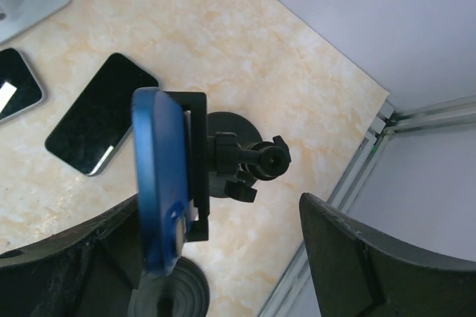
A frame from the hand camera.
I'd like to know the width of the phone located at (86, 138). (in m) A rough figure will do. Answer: For the phone located at (86, 138), the width is 0.07 meters.
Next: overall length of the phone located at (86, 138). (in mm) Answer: In real life, the phone located at (86, 138) is about 145 millimeters long.
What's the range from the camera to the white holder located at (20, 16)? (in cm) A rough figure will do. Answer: In this image, the depth of the white holder located at (20, 16) is roughly 33 centimeters.
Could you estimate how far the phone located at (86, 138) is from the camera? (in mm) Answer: Looking through the camera, the phone located at (86, 138) is about 344 millimeters away.
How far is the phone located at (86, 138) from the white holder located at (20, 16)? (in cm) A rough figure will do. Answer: The vector from the phone located at (86, 138) to the white holder located at (20, 16) has a length of 16 centimeters.
